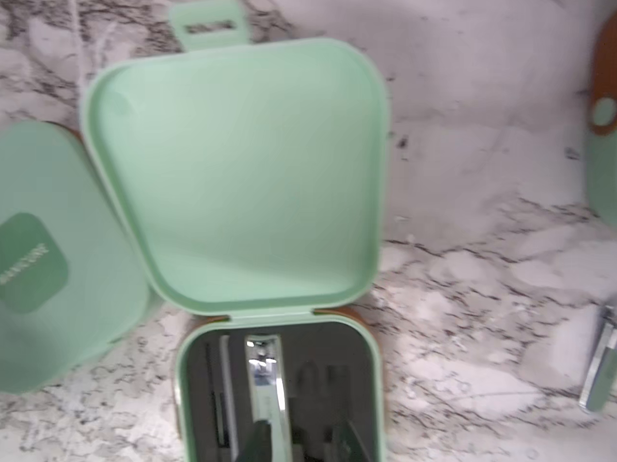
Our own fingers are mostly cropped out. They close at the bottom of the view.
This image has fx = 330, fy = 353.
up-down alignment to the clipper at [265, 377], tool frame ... down by 40 mm
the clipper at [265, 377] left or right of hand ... left
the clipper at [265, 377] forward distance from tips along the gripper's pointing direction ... 63 mm
